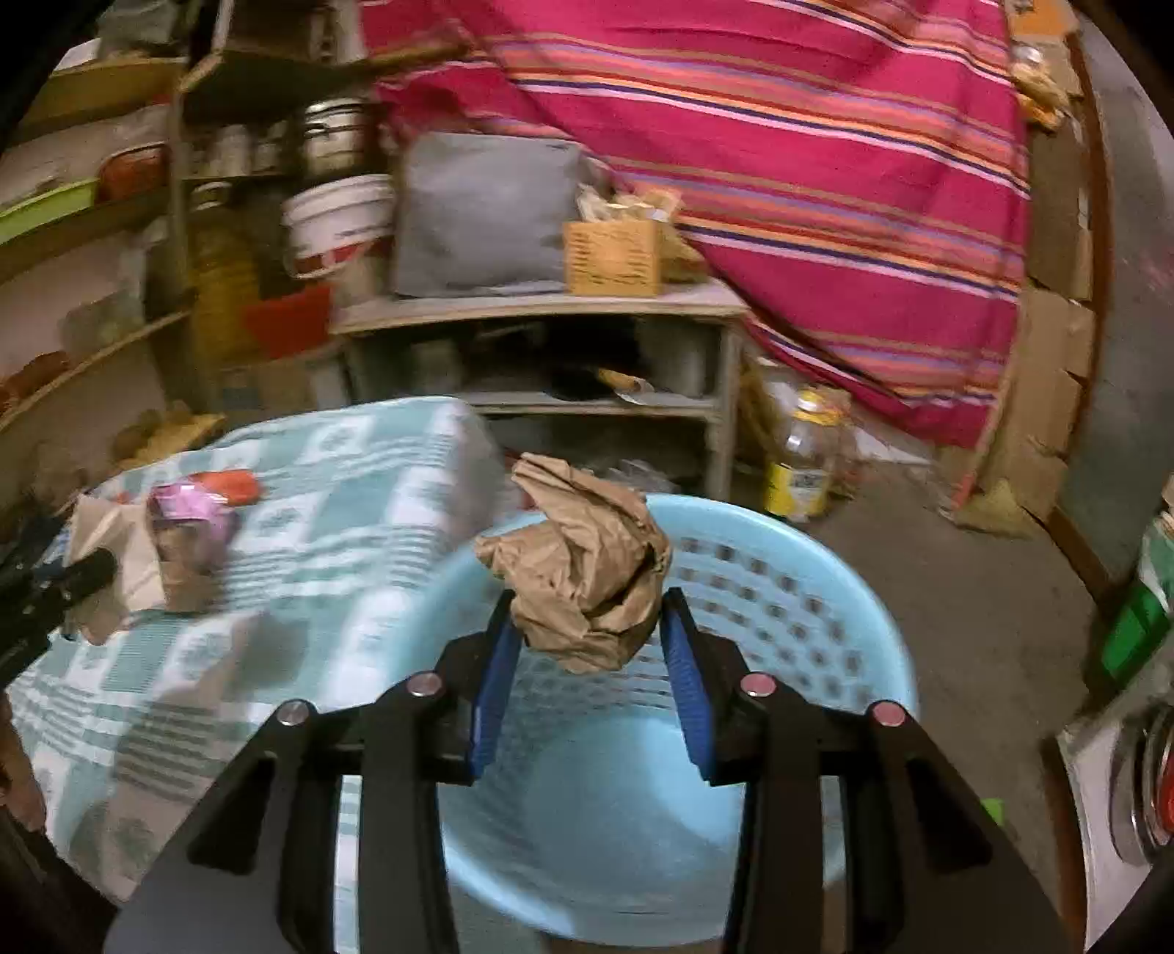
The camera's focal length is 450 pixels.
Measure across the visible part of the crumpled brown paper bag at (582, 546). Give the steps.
Physical span ~ 4.6 cm
Edge pixels: (534, 650), (613, 482)
Apparent span = sqrt((613 - 534)**2 + (650 - 482)**2) = 186 px
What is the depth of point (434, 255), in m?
0.86
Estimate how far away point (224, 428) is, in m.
0.78
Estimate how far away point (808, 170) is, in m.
0.76
